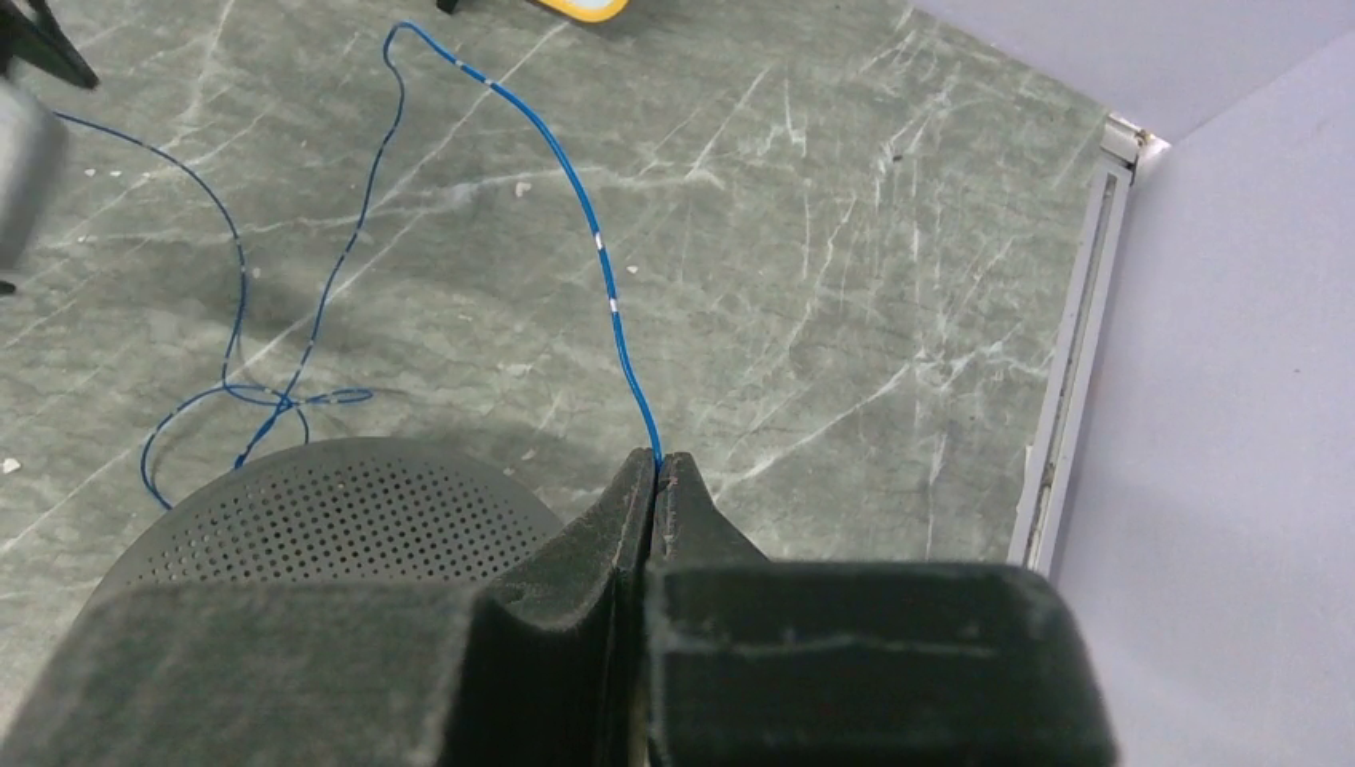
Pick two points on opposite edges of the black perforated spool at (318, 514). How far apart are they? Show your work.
Real size ≈ 14.1 cm
Edge pixels: (157, 522), (541, 504)
Apparent size = sqrt((541 - 157)^2 + (522 - 504)^2) = 384 px
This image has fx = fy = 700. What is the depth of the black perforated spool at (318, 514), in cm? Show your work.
Distance = focal length * real size / apparent size = 700 * 14.1 / 384 = 25.7 cm
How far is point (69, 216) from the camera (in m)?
0.33
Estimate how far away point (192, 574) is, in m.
0.25
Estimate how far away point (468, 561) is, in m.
0.28
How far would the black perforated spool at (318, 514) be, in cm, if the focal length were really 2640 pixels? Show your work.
Distance = focal length * real size / apparent size = 2640 * 14.1 / 384 = 96.9 cm
